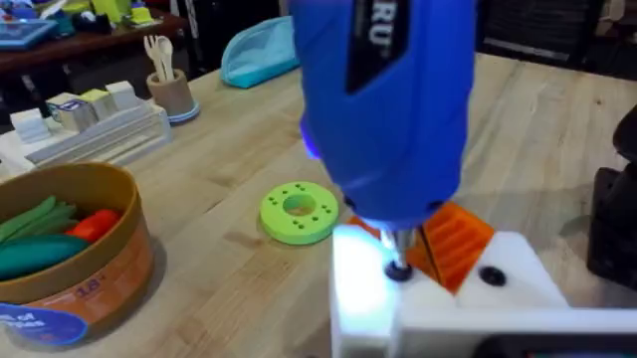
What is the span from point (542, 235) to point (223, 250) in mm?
348

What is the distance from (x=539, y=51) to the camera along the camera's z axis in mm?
1522

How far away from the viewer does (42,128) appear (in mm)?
450

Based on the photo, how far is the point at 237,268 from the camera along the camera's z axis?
36.2 centimetres

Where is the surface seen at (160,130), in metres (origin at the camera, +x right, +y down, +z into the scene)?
(-0.230, -0.077, 0.537)

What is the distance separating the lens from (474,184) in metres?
0.468

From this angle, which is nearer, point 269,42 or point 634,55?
point 269,42

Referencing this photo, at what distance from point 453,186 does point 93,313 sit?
0.290 meters

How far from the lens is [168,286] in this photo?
34.6 cm

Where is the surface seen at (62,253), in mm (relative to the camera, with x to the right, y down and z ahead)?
(-180, 50, 257)

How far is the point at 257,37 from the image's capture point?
0.693 meters

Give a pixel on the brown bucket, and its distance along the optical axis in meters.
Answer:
[95, 261], 0.262 meters

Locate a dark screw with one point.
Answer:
(399, 268)

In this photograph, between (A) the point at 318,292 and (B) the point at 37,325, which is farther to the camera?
(A) the point at 318,292

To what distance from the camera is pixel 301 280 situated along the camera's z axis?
0.351 meters

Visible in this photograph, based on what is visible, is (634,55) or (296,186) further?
(634,55)

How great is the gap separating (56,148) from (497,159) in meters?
0.584

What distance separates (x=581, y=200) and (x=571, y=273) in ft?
0.433

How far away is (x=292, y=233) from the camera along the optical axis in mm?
375
